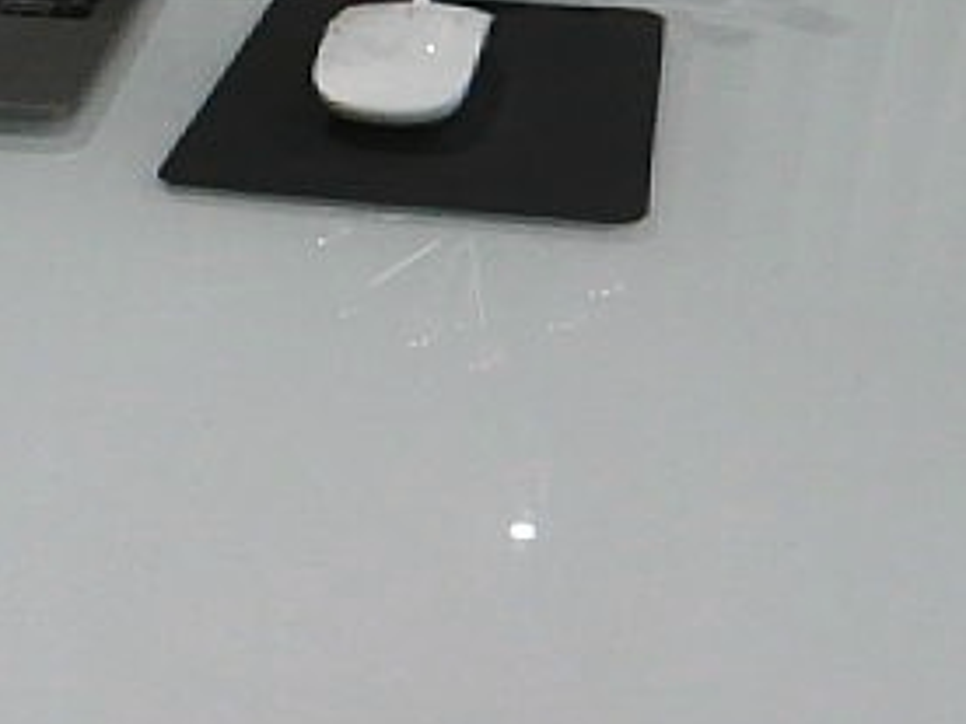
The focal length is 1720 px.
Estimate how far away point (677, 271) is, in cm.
52.6
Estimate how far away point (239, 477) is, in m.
0.434
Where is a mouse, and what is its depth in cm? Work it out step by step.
Location: (393, 64)
Endpoints: (320, 44), (471, 75)
Span in the image = sqrt((471 - 320)^2 + (75 - 44)^2) = 154 px
True span: about 5.8 cm
Depth = focal length * true span / span in the image = 1720 * 5.8 / 154 = 64.8 cm
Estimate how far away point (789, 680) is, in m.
0.368
